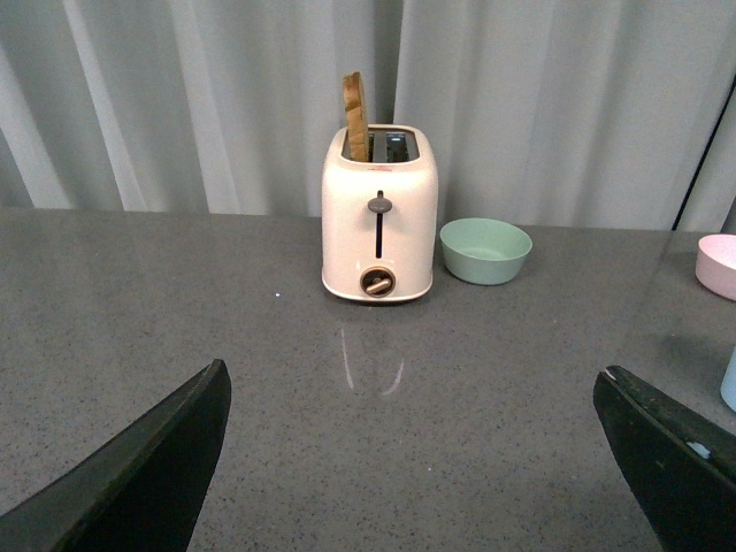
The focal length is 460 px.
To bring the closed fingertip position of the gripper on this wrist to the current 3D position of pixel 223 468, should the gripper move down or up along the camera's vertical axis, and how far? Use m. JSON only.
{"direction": "down", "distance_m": 0.125}

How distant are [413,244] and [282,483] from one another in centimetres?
27.0

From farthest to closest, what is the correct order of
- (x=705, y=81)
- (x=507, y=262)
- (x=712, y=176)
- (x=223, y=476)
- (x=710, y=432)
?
1. (x=712, y=176)
2. (x=705, y=81)
3. (x=507, y=262)
4. (x=223, y=476)
5. (x=710, y=432)

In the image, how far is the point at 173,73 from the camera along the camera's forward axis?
2.169 ft

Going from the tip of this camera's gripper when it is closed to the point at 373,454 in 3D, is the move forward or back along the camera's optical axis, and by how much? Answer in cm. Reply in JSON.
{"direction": "forward", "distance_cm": 27.0}

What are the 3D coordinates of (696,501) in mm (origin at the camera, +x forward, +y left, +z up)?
(74, -53, -36)

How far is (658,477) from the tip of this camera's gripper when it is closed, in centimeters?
5.0

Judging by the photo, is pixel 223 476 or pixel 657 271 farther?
pixel 657 271

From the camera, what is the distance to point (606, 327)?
1.728ft

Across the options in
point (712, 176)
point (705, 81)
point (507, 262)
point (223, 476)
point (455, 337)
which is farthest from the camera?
point (712, 176)

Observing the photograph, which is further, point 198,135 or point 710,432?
point 198,135

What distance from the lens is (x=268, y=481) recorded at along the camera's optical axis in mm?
350

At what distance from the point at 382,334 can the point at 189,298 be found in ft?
0.80

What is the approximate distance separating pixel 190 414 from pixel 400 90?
2.032ft

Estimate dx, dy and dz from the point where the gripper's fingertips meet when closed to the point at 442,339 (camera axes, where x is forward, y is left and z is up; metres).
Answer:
(0.399, -0.072, -0.041)

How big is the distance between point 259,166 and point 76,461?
501 mm

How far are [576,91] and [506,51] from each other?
4.96 inches

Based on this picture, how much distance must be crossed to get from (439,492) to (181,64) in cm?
63.6

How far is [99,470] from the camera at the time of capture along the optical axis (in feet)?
0.22

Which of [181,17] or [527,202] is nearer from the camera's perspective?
[181,17]

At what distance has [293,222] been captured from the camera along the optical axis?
0.76m

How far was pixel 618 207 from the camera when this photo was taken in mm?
743

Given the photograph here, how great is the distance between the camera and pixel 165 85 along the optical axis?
0.68 m

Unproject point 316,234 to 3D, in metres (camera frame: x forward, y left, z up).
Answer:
(0.725, 0.080, 0.076)

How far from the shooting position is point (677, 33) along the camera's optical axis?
0.60 meters

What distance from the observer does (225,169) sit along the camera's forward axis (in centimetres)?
72.0

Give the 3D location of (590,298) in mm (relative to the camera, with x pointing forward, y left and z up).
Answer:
(576, -281, -20)
